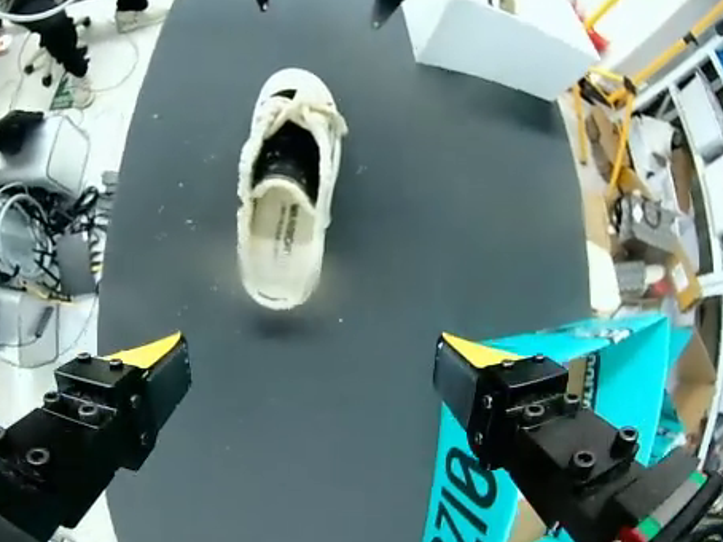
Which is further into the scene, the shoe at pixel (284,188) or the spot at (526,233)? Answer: The spot at (526,233).
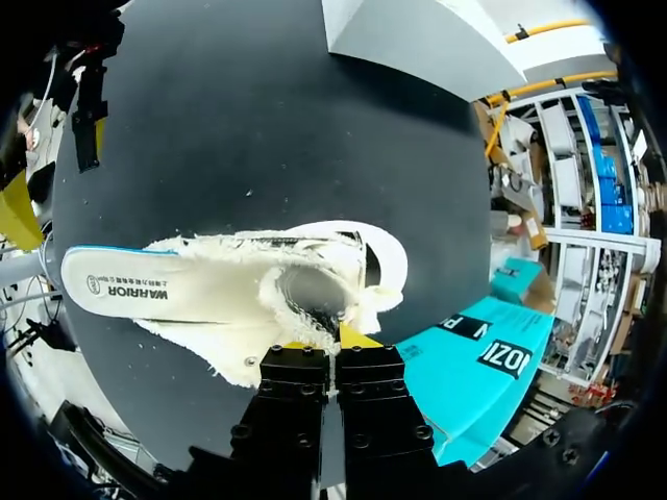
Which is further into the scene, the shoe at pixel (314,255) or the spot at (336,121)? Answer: The spot at (336,121).
